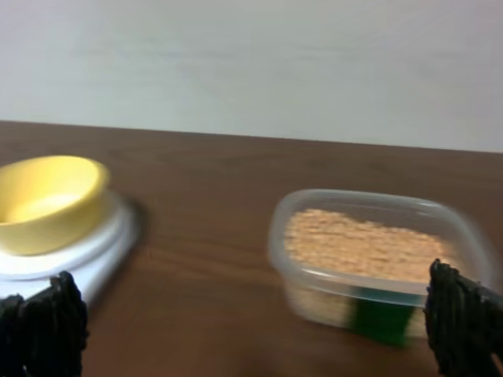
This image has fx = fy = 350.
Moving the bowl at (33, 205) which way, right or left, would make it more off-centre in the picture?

left

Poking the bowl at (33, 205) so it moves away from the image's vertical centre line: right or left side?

right

